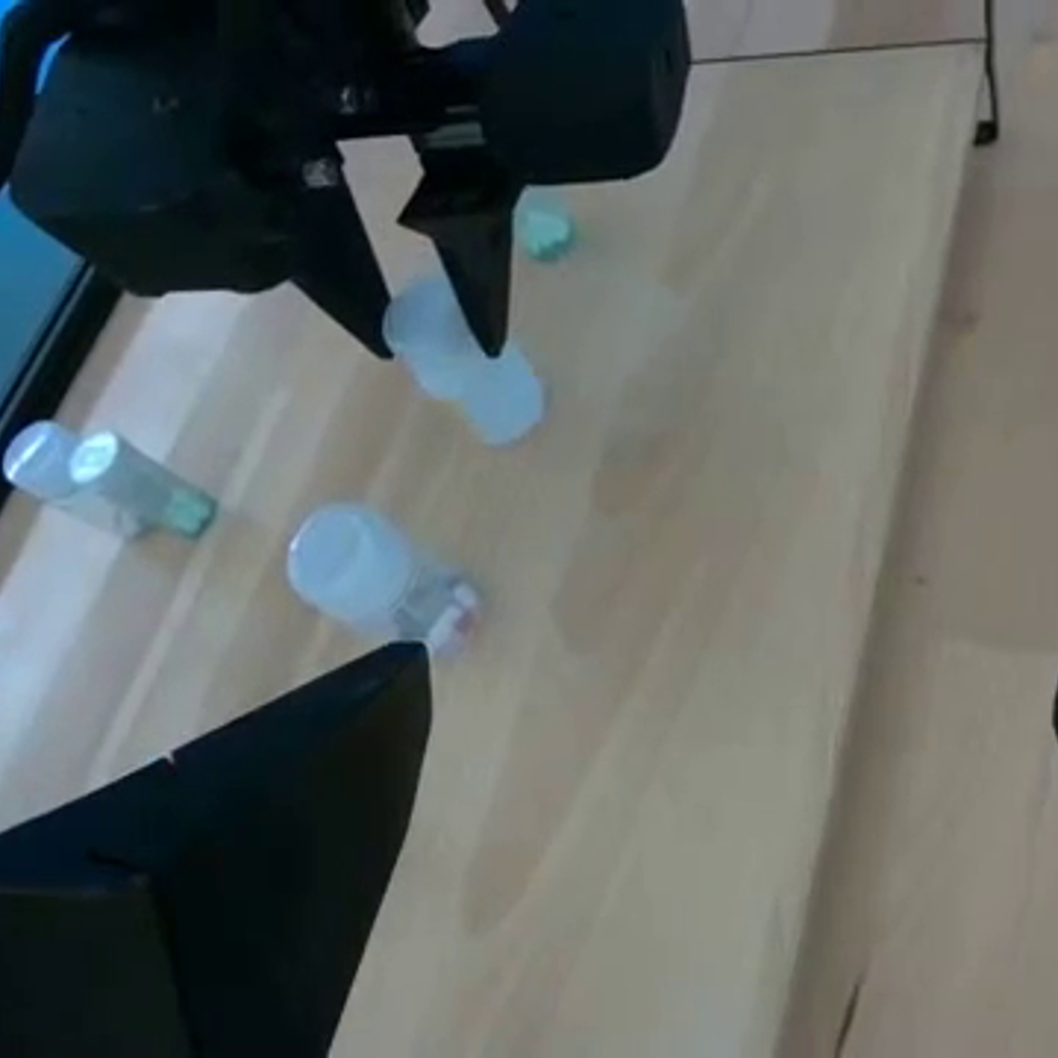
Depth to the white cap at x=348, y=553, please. Roughly 278 millimeters.
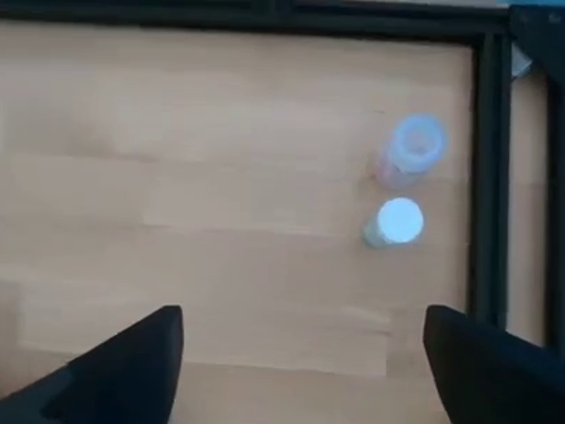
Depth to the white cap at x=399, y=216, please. Roughly 260 millimeters.
